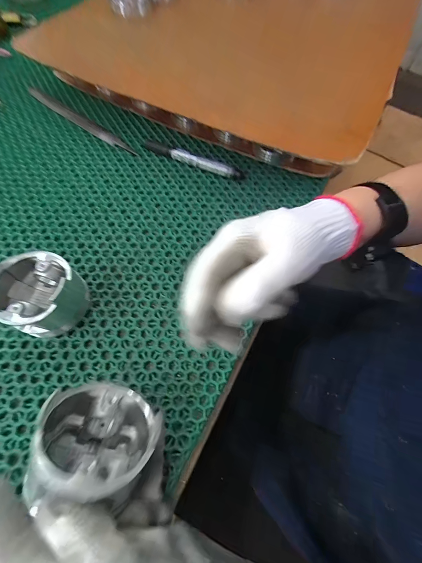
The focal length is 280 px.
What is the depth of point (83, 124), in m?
0.424
